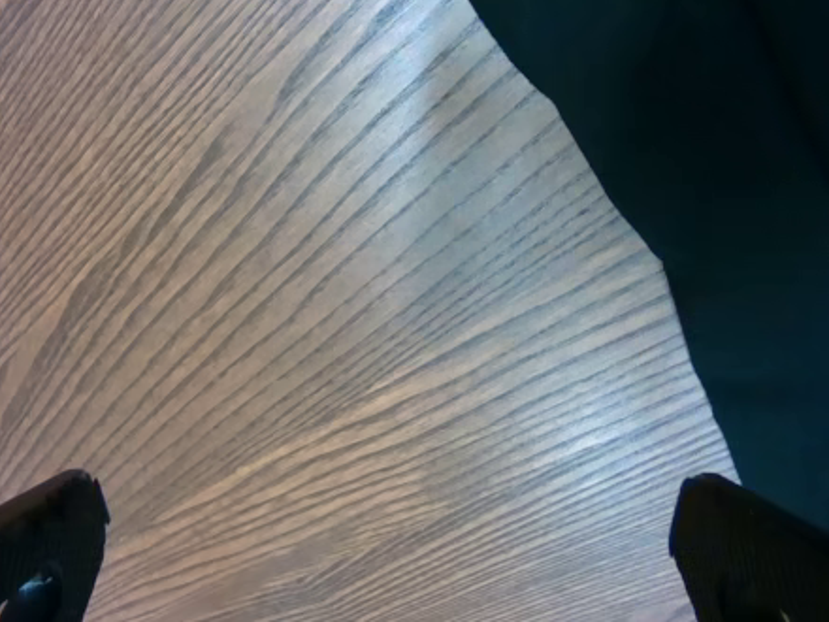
[request] sideways + vertical offset from gripper axis to the long black garment at pixel (763,74)
Give it in metres.
[reply] 0.099 meters right; 0.054 meters up
[request] Robot self-check: advance 0.06 meters in gripper direction; still short of the long black garment at pixel (763,74)?
[reply] yes
